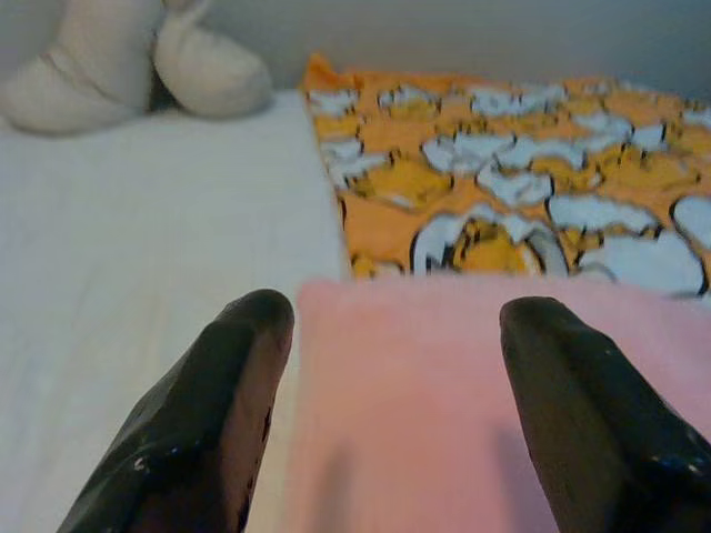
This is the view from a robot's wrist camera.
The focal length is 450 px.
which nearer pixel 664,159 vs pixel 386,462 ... Pixel 386,462
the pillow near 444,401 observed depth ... 17.6 centimetres
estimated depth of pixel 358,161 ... 67.7 centimetres
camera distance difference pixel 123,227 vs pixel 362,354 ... 33.0 centimetres
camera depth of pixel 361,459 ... 17.0 centimetres
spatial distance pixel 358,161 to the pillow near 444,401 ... 54.6 centimetres
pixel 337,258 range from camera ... 48.8 centimetres
